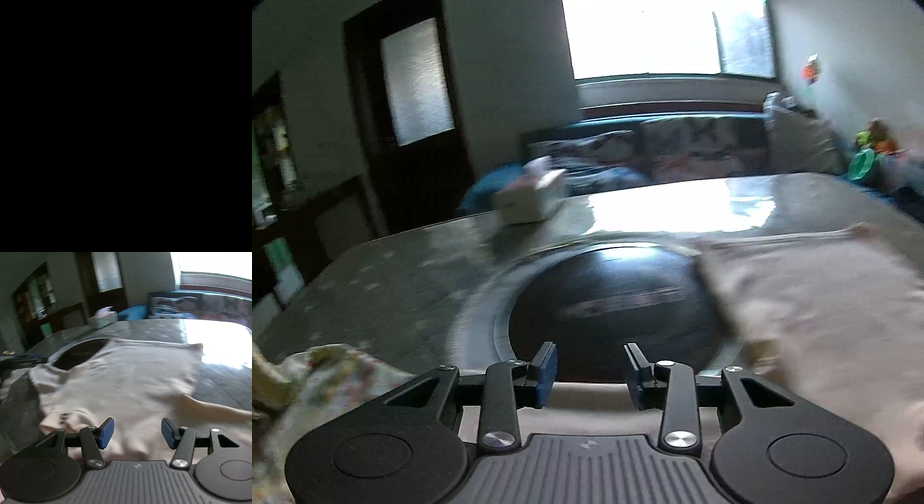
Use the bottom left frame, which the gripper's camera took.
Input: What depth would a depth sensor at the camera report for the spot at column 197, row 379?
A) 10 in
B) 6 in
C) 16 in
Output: A
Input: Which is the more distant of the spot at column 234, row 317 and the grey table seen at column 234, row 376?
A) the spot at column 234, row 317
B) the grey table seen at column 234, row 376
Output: A
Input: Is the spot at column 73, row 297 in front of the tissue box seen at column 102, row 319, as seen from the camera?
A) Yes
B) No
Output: B
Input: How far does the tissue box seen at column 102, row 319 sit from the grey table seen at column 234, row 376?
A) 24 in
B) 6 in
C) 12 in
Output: A
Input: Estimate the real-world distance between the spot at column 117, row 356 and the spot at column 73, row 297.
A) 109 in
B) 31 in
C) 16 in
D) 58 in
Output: A
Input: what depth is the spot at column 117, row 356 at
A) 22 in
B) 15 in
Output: B
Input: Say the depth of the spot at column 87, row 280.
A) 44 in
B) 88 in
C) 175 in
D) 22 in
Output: B
